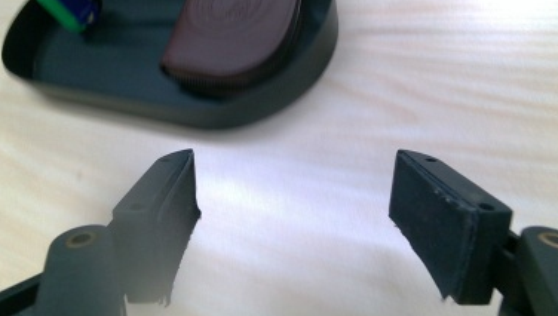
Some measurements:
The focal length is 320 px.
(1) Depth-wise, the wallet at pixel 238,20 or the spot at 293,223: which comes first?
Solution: the spot at 293,223
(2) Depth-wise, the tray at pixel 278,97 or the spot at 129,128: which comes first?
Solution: the tray at pixel 278,97
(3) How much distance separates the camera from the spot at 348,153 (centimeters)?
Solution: 18 cm
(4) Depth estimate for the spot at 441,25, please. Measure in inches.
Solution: 8 in
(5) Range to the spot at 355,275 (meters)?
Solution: 0.15 m
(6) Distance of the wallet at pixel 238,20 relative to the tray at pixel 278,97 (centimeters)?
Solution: 6 cm
